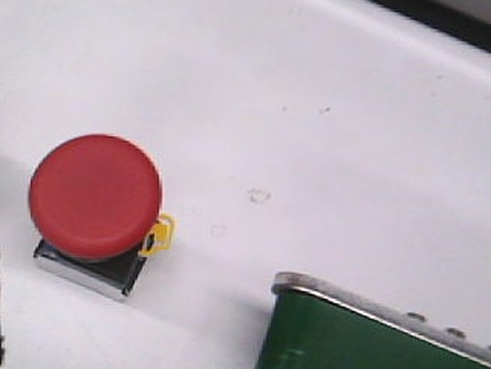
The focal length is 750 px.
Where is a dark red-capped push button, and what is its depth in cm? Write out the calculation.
Position in the image: (95, 189)
Endpoints: (29, 197), (161, 197)
Size in the image = 161 - 29 = 132 px
True size ≈ 3.8 cm
Distance = focal length · true size / size in the image = 750 · 3.8 / 132 = 21.6 cm
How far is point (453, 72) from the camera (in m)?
0.359
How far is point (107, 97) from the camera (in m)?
0.314
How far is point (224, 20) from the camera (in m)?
0.342
